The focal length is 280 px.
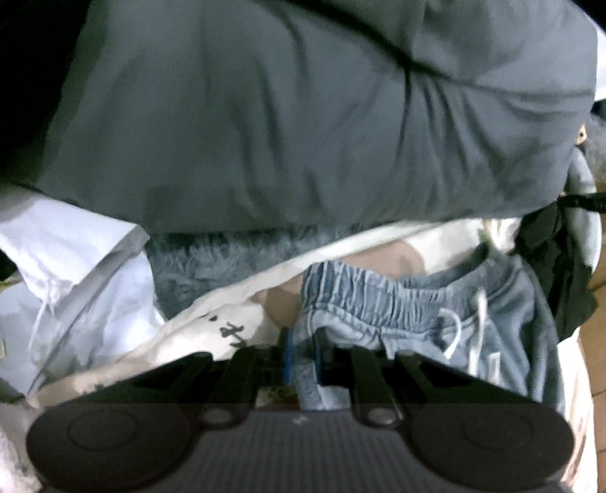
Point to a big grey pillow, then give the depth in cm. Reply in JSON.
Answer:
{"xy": [303, 125], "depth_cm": 16.3}

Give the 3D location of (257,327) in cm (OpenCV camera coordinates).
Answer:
(-3.1, 4.4, 19.8)

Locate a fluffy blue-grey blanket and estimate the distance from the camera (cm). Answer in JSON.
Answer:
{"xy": [212, 262], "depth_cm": 23.4}

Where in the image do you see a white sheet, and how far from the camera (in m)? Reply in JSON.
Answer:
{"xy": [235, 322], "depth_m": 0.189}

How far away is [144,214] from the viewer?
0.523 ft

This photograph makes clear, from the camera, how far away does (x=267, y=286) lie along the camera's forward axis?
0.231 metres

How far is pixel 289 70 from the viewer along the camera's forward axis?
0.134 meters

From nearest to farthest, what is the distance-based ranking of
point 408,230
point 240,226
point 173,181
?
1. point 173,181
2. point 240,226
3. point 408,230

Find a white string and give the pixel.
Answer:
(458, 336)

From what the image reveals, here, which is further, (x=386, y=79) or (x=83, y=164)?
(x=386, y=79)

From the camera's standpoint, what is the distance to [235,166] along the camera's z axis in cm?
16.6

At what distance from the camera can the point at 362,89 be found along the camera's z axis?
0.163 m

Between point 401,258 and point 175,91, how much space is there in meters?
0.261

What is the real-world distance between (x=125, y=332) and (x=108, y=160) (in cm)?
11.7

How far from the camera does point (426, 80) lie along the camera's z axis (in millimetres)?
177

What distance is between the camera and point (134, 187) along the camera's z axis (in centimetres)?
13.9

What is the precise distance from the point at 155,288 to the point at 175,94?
147 mm

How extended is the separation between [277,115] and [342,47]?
6.3cm

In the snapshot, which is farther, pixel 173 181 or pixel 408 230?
pixel 408 230

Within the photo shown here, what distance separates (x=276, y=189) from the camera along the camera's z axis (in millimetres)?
194

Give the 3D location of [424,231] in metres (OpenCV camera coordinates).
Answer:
(0.151, -0.041, 0.324)
